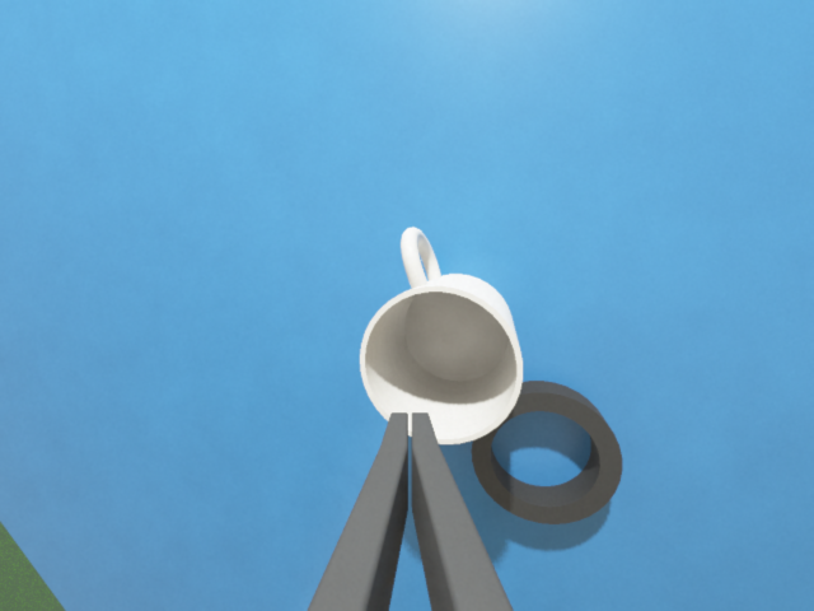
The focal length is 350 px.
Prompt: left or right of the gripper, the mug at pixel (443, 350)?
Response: Right

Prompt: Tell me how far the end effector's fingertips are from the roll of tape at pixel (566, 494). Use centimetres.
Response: Approx. 22cm

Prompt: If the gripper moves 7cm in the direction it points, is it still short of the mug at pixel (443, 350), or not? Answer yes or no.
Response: Yes

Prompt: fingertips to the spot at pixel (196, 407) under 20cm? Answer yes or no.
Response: No

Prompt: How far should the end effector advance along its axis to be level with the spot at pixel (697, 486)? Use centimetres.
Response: Approx. 12cm

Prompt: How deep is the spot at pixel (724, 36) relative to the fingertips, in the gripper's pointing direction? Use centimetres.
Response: Approx. 15cm

